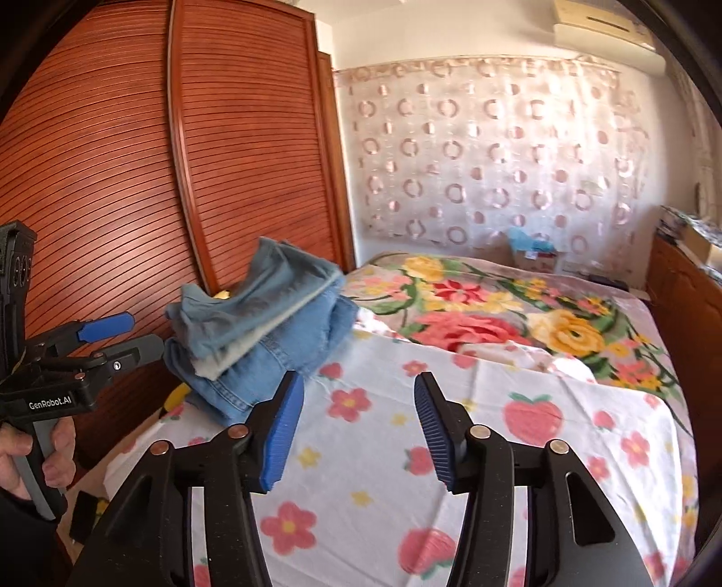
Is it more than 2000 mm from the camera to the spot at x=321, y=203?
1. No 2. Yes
1
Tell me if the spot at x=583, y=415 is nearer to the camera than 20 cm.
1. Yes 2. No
2
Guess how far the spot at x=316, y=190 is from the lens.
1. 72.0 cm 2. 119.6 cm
2
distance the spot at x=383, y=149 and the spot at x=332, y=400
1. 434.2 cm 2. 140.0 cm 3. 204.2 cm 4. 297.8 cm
3
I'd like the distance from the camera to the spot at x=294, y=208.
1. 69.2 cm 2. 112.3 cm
2
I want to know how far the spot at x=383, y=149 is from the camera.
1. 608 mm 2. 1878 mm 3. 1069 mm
2
